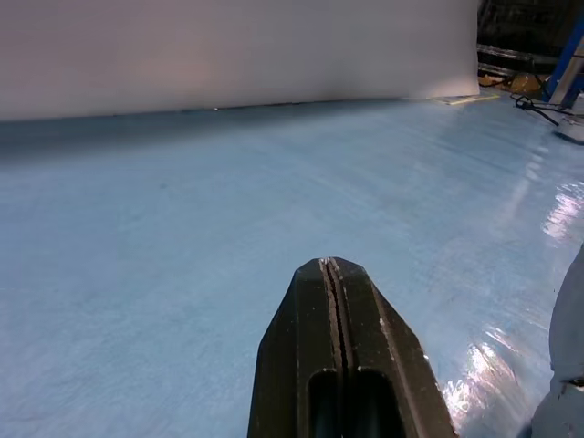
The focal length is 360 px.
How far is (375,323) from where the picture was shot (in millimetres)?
70

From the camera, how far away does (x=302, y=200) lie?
315mm

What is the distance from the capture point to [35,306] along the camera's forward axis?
17.9 cm

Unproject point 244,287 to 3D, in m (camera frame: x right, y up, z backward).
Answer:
(-0.029, -0.038, -0.213)

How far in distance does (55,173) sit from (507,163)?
0.537 metres

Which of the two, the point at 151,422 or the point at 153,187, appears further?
the point at 153,187

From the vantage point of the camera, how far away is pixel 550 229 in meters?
0.346

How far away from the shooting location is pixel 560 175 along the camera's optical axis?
0.487 meters

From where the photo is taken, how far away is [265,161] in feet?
1.227

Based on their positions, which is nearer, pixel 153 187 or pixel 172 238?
pixel 172 238

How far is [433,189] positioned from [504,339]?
0.666 feet

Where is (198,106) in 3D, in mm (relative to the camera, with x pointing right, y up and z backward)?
(-128, 159, -481)

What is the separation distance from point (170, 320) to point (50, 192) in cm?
16.3

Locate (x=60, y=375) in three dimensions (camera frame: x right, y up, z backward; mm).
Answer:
(-100, -65, -152)

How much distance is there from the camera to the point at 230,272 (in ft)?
0.729

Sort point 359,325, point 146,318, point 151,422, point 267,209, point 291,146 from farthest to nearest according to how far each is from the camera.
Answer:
point 291,146, point 267,209, point 146,318, point 151,422, point 359,325

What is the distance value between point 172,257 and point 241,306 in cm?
5.9

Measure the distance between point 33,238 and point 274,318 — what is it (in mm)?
214

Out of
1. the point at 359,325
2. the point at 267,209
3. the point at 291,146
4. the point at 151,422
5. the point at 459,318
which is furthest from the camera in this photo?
the point at 291,146

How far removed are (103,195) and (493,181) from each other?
1.375 feet

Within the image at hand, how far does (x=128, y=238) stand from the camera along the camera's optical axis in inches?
9.26

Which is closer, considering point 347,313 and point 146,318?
point 347,313

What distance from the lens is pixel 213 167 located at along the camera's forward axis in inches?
13.48
